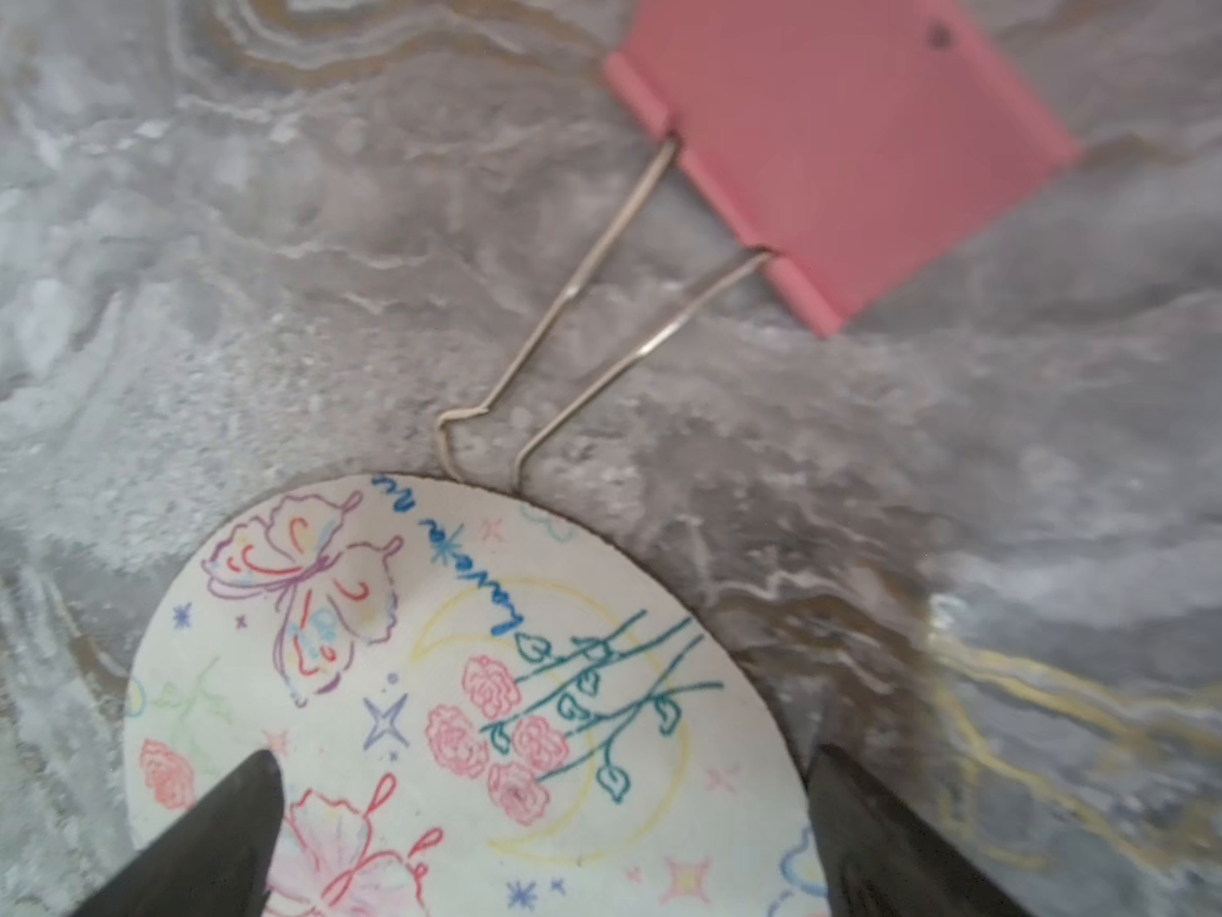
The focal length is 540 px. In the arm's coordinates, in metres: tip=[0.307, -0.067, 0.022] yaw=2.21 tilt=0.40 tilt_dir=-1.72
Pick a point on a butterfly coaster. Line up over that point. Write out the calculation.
Butterfly coaster: at (477, 709)
Going straight down, the gripper lands at: (574, 737)
Error right in the image ≈ -0.020 m
Error up in the image ≈ 0.001 m
Image right, in the arm's axes = (cos(yaw), sin(yaw)) = (cos(2.21), sin(2.21)) = (-0.597, 0.803)
Image up, in the arm's axes = (-sin(yaw), cos(yaw)) = (-0.803, -0.597)
Move = error right * image right + error up * image up = -0.020 * (-0.597, 0.803) + 0.001 * (-0.803, -0.597) = (0.011, -0.017) m
Goal = tip + move = (0.307, -0.067) + (0.011, -0.017) = (0.318, -0.084) m
Distance to move = sqrt(0.011^2 + (-0.017)^2) = 0.02025 m
Already lined up (within 0.02 m)? 0.02025 >= 0.02, so no
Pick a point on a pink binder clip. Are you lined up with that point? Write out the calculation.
Pink binder clip: at (843, 151)
Going straight down, the gripper lands at: (574, 737)
Error right in the image ≈ 0.038 m
Error up in the image ≈ 0.093 m
Image right, in the arm's axes = (cos(yaw), sin(yaw)) = (cos(2.21), sin(2.21)) = (-0.597, 0.803)
Image up, in the arm's axes = (-sin(yaw), cos(yaw)) = (-0.803, -0.597)
Move = error right * image right + error up * image up = 0.038 * (-0.597, 0.803) + 0.093 * (-0.803, -0.597) = (-0.097, -0.025) m
Goal = tip + move = (0.307, -0.067) + (-0.097, -0.025) = (0.210, -0.092) m
Distance to move = sqrt((-0.097)^2 + (-0.025)^2) = 0.100 m
Lined up (within 0.02 m)? 0.100 >= 0.02, so no
